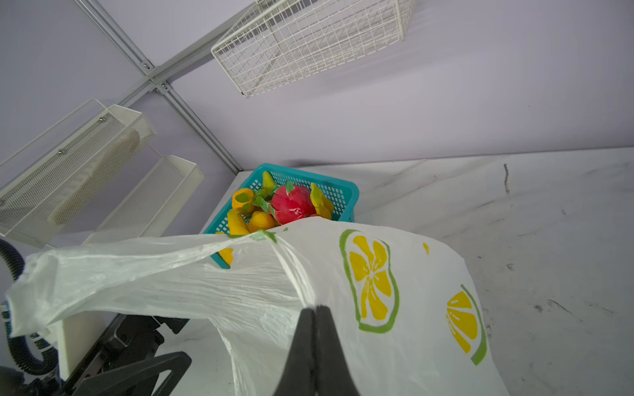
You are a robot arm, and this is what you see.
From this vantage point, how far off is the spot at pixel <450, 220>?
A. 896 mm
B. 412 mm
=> B
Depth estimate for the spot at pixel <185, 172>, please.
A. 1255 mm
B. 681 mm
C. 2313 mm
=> B
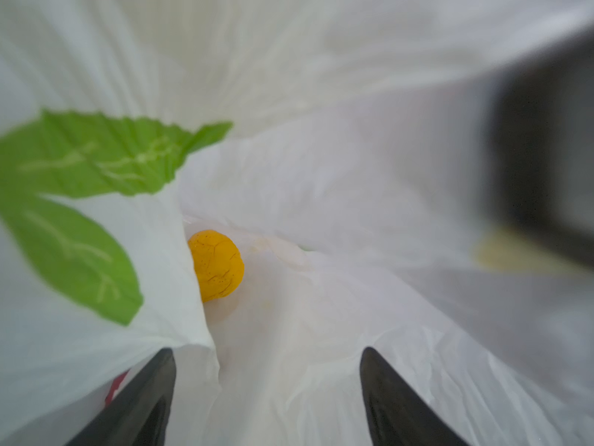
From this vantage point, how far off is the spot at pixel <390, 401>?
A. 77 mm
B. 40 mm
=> A
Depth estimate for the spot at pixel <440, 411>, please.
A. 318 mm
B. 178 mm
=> A
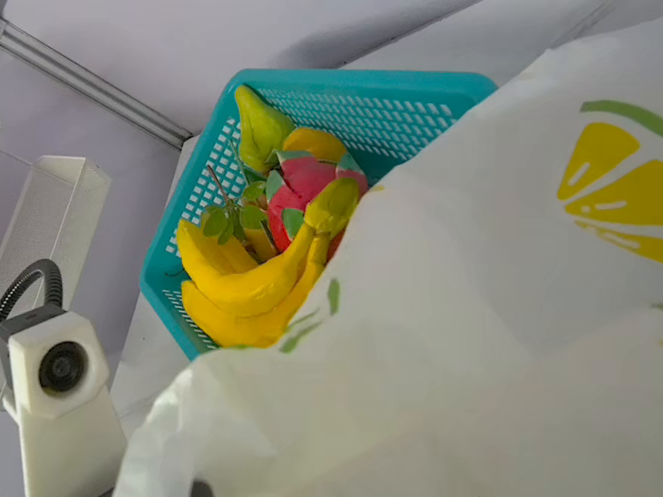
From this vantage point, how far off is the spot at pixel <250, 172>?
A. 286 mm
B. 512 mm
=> B
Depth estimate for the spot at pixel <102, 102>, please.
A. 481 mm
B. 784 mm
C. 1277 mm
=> B
